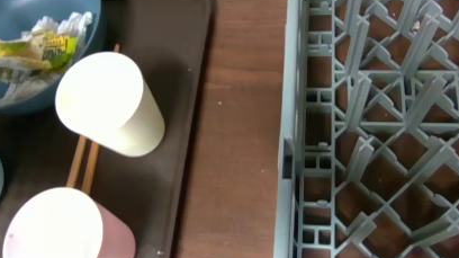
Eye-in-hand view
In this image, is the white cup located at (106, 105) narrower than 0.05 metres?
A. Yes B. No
B. No
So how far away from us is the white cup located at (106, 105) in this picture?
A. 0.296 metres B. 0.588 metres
A. 0.296 metres
